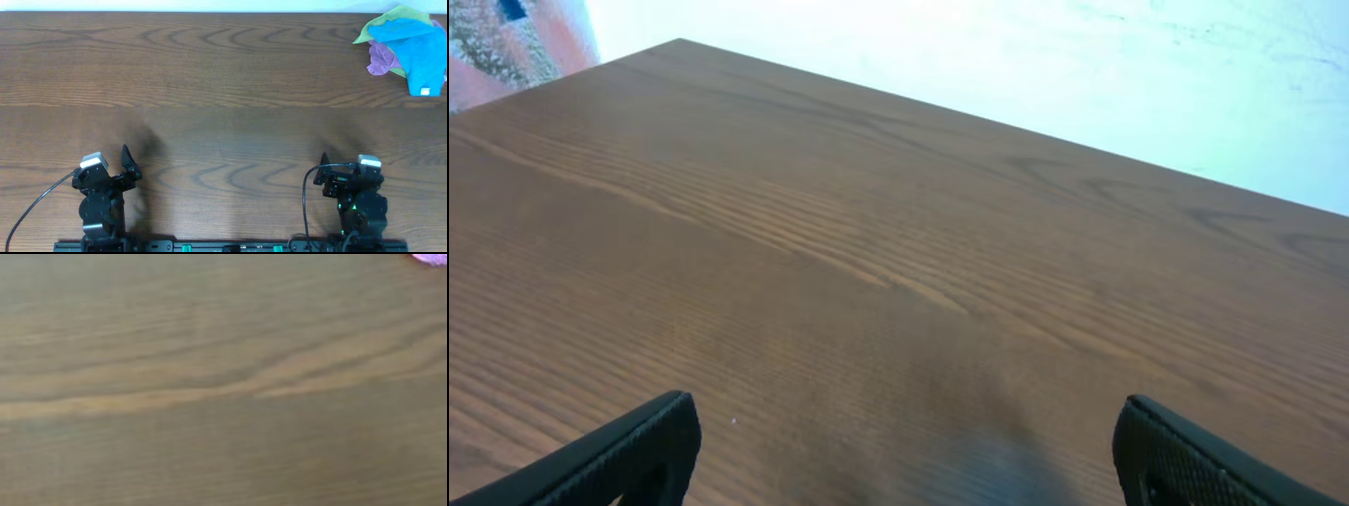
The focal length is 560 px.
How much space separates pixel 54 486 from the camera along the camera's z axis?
0.281 meters

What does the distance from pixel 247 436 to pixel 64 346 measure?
0.143 metres

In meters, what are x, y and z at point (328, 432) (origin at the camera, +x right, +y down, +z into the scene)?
(0.056, 0.028, 0.295)

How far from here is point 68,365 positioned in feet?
1.154

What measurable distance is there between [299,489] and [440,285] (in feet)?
0.659

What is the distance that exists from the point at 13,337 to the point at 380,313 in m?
0.241

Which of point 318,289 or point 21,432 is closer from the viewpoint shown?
point 21,432

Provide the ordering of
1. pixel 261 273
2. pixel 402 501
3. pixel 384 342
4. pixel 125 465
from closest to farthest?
pixel 402 501
pixel 125 465
pixel 384 342
pixel 261 273

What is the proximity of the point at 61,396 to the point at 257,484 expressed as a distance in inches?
5.21

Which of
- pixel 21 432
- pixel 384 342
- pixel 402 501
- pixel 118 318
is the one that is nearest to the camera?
pixel 402 501

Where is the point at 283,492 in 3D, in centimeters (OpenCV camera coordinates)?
(2.9, 5.5, 26.8)

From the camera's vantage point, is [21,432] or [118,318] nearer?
[21,432]

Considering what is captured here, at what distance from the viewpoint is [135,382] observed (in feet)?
1.100

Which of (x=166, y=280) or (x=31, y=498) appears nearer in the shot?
(x=31, y=498)

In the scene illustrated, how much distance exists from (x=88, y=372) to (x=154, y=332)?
5.2cm

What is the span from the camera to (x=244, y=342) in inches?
14.02

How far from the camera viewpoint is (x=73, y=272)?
43.2 centimetres

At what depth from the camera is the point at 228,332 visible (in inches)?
14.37

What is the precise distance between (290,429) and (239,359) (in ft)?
0.212

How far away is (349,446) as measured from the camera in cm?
28.6

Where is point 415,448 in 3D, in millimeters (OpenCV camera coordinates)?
(98, 35, 282)

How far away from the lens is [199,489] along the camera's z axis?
27.3cm

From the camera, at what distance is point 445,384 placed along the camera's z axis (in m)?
0.316
